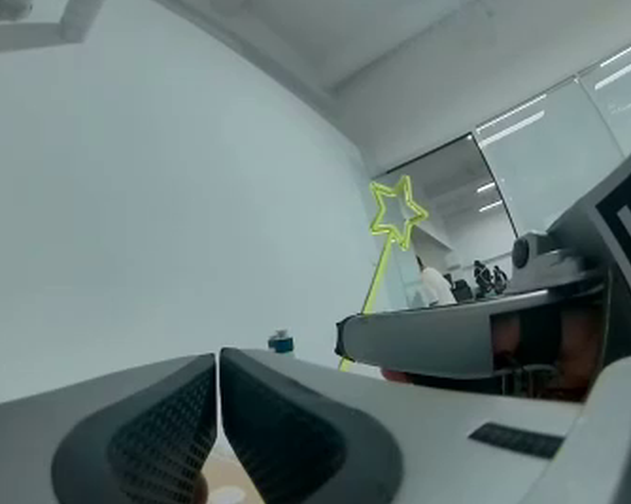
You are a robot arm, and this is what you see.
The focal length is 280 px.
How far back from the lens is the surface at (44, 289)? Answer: I'd estimate 38.0 centimeters.
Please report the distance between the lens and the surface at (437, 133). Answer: 247.6 centimeters from the camera.
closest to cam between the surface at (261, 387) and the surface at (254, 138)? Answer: The surface at (261, 387), by the look of it.
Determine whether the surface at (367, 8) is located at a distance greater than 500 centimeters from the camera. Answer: no
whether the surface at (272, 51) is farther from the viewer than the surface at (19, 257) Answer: yes
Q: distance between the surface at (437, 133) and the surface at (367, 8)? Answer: approx 124.6 centimeters
